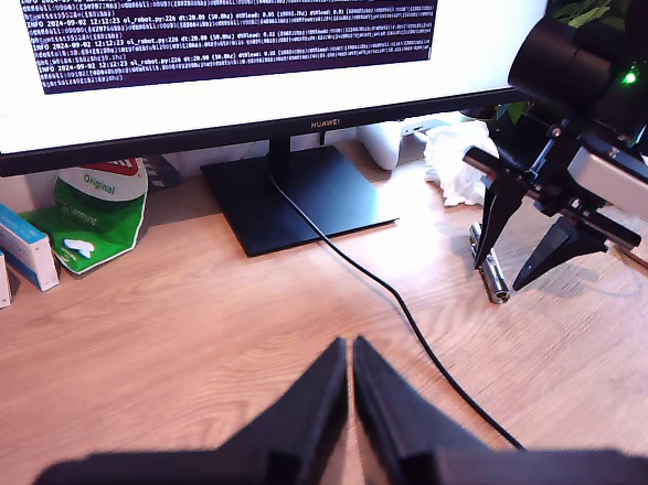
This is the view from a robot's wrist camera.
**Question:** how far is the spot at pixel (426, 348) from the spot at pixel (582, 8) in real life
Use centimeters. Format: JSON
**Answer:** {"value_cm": 50.3}

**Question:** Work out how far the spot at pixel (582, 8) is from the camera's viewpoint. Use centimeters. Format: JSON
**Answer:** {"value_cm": 63.1}

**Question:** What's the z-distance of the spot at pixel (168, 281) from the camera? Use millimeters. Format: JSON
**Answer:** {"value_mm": 476}

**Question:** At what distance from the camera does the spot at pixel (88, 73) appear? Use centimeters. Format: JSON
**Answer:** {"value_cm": 38.8}

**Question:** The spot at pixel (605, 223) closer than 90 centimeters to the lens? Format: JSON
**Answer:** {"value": true}

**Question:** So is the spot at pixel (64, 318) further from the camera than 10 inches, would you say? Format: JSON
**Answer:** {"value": true}

